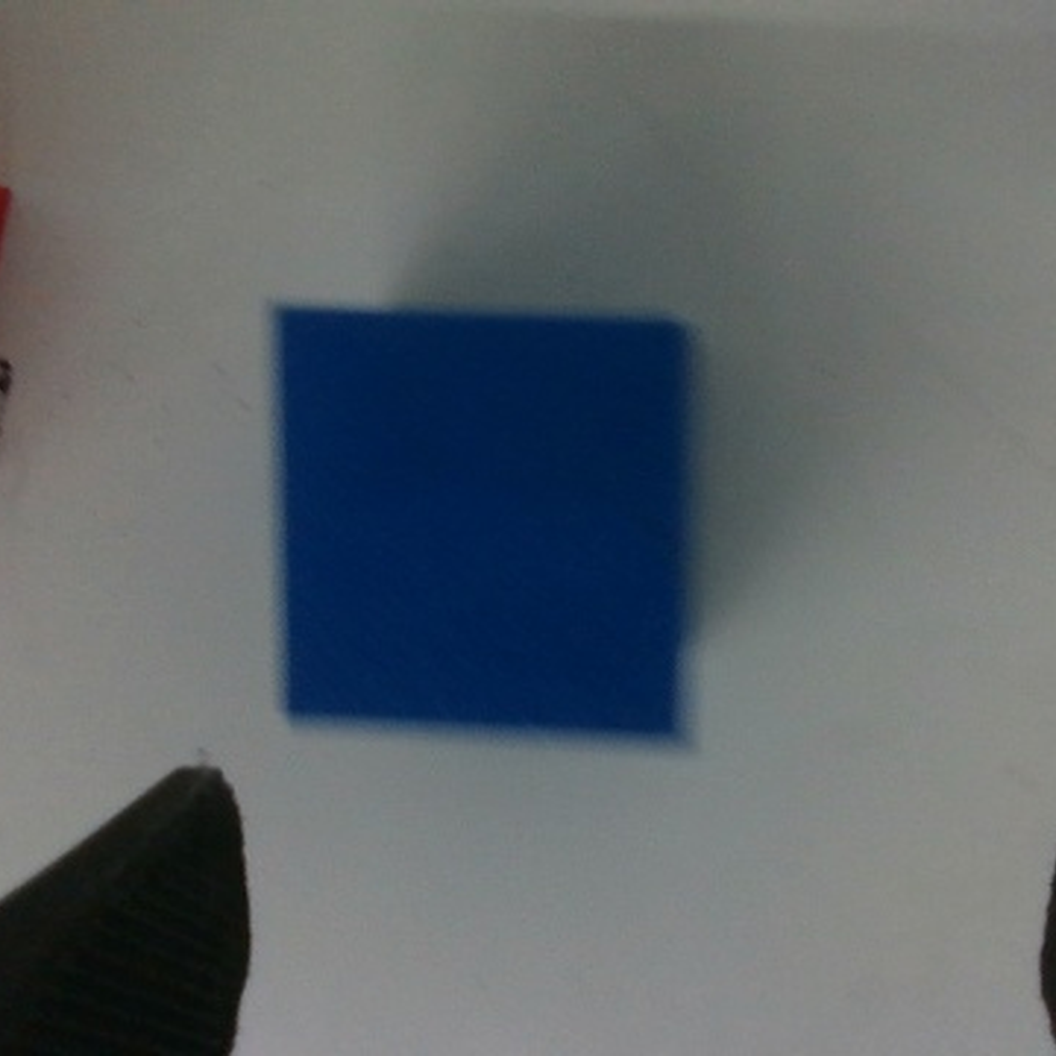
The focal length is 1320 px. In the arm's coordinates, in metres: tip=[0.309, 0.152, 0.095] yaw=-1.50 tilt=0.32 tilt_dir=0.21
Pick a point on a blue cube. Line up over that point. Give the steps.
Blue cube: at (482, 426)
Where the gripper would land: (634, 717)
Gap right in the image ≈ -0.018 m
Gap up in the image ≈ 0.043 m
Image right, in the arm's axes = (cos(yaw), sin(yaw)) = (cos(-1.50), sin(-1.50)) = (0.071, -0.997)
Image up, in the arm's axes = (-sin(yaw), cos(yaw)) = (0.997, 0.071)
Move = gap right · image right + gap up · image up = -0.018 · (0.071, -0.997) + 0.043 · (0.997, 0.071) = (0.042, 0.021) m
Goal = tip + move = (0.309, 0.152) + (0.042, 0.021) = (0.351, 0.173) m
Distance to move = √(0.042² + 0.021²) = 0.047 m
Already lined up (within 0.02 m)? 0.047 ≥ 0.02, so no
